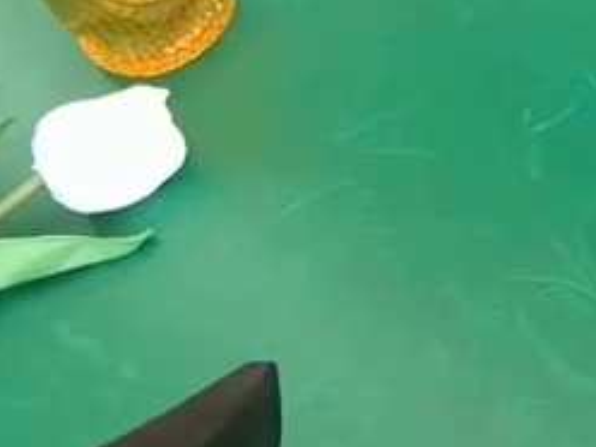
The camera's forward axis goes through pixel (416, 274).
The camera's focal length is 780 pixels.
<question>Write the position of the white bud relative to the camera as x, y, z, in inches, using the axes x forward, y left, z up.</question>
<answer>(9.7, 3.8, 1.5)</answer>
